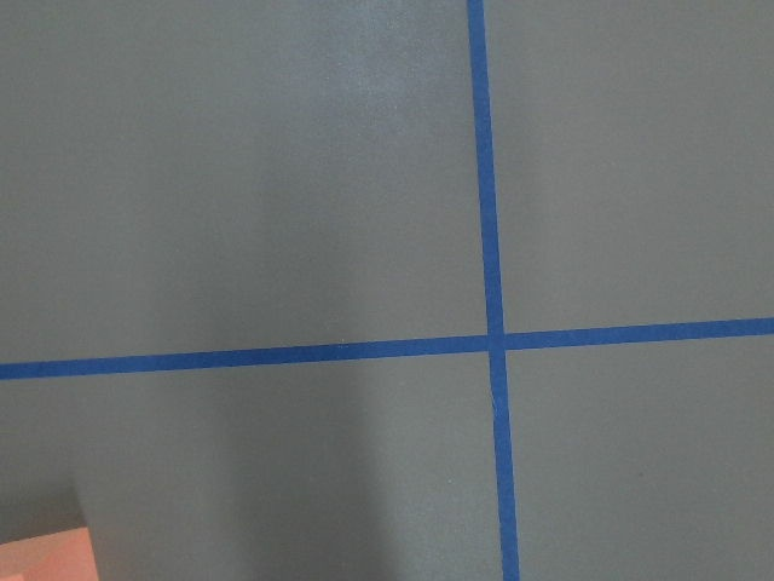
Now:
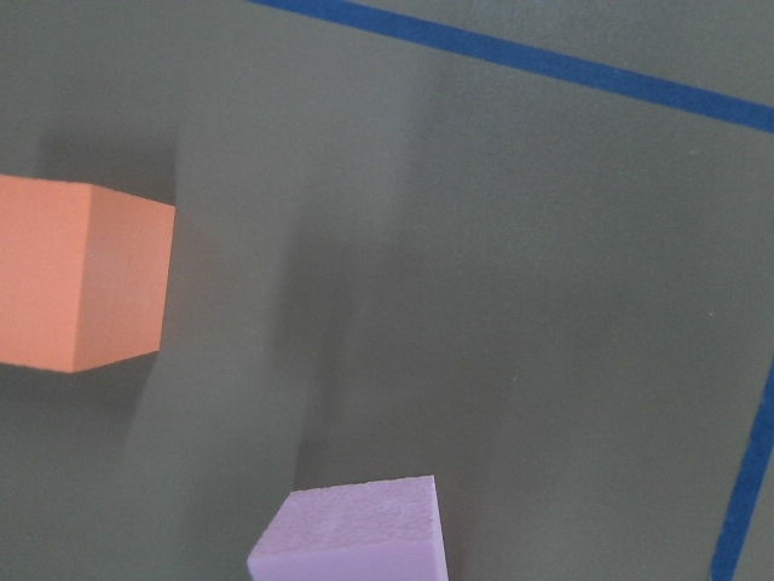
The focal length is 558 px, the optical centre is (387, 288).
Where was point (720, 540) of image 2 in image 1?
out of view
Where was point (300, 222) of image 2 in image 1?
[172, 506]
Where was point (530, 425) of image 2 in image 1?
out of view
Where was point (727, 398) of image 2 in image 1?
[479, 525]
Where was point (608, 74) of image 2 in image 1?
[333, 347]
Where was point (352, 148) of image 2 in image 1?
[189, 447]
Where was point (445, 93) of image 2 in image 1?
[236, 393]
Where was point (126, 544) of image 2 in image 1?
out of view
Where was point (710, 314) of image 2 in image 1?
[449, 475]
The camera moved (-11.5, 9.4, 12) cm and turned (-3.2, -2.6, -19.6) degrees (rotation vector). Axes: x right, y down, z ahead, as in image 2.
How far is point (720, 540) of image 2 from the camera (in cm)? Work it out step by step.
In image 1: out of view, so can't triangulate
Depth by eye ~ 22.8 cm
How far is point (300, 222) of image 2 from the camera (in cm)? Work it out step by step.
In image 1: (172, 506)
Lens distortion: small
Without the rotation = (172, 506) rotated by (3.2, 2.6, 19.6) degrees = (150, 391)
Disparity in y = 391 - 222 = 169 px
Pixels from centre = 391 - 288 = 103 px
Depth = (focal length * move down - pixels from centre * move ahead) / disparity = (558 * 9.4 - 103 * 12) / 169 = (5245.2 - 1236) / 169 = 4009.2 / 169 = 23.7 cm
